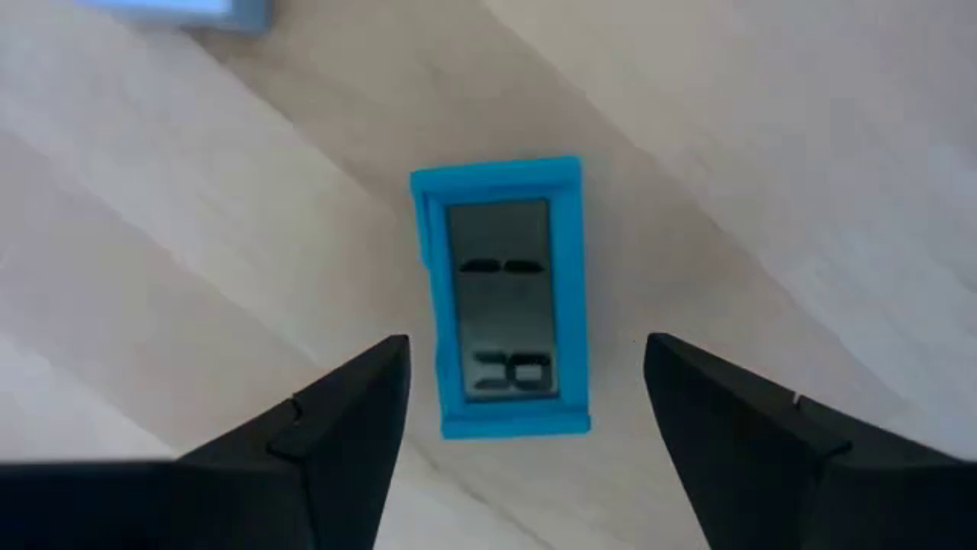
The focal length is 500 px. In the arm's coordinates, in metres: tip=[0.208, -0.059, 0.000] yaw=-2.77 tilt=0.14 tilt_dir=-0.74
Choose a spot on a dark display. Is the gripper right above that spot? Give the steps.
Dark display: at (501, 291)
Going straight down, the gripper lands at: (534, 352)
Gap right in the picture ≈ -0.007 m
Gap up in the picture ≈ 0.015 m
Picture right, in the arm's axes = (cos(yaw), sin(yaw)) = (cos(-2.77), sin(-2.77)) = (-0.932, -0.363)
Picture up, in the arm's axes = (-sin(yaw), cos(yaw)) = (0.363, -0.932)
Move = gap right * picture right + gap up * picture up = -0.007 * (-0.932, -0.363) + 0.015 * (0.363, -0.932) = (0.012, -0.011) m
New position = tip + move = (0.208, -0.059) + (0.012, -0.011) = (0.220, -0.070) m
Length of the move = sqrt(0.012^2 + (-0.011)^2) = 0.016 m
Lined up (within 0.02 m)? 0.016 < 0.02, so yes
